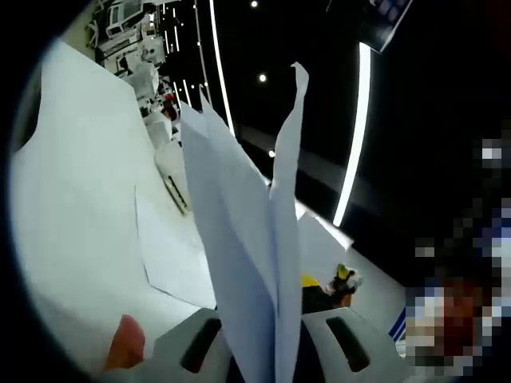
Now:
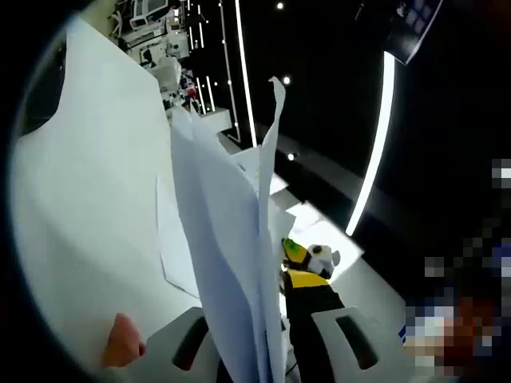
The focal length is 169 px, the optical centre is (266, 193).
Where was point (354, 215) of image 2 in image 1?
[339, 206]
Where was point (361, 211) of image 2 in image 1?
[346, 202]
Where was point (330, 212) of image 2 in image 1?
[315, 205]
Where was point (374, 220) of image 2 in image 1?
[360, 210]
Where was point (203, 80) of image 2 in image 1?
[180, 84]
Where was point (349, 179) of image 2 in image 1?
[332, 172]
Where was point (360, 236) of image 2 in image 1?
[348, 226]
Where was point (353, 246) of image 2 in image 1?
[342, 236]
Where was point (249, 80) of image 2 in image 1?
[225, 80]
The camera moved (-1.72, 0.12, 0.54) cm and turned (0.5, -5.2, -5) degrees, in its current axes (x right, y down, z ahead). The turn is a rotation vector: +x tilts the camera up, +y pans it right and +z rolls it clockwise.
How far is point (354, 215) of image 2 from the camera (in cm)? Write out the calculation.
Match in image 1: (339, 206)
Lens distortion: too large to triangulate
Estimated depth ≈ 240.9 cm
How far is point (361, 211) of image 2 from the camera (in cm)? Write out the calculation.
Match in image 1: (346, 202)
Lens distortion: too large to triangulate
Estimated depth ≈ 225.4 cm
